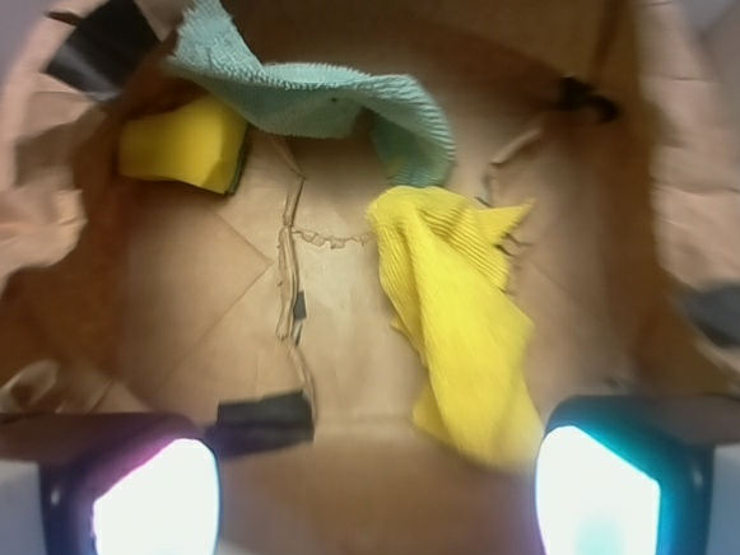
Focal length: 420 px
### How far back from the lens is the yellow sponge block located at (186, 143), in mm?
It's 181 millimetres away.

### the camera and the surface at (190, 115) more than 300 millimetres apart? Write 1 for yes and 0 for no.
0

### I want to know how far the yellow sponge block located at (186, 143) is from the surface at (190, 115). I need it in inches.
Roughly 0.5 inches.

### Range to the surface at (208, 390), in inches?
About 7.3 inches from the camera.

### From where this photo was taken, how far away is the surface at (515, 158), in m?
Maybe 0.204 metres.

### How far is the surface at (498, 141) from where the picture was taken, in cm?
Somewhere near 20.4 centimetres.

